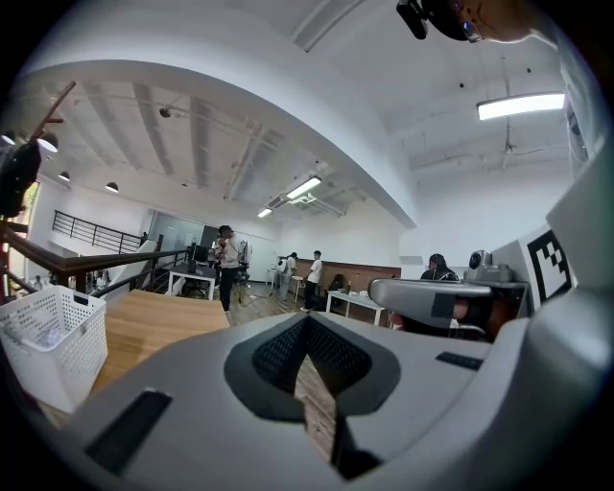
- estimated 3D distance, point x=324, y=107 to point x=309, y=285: 3.65 meters.
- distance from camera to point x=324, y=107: 0.95 meters.
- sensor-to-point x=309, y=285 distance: 3.77 meters.
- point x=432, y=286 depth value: 0.08 meters.
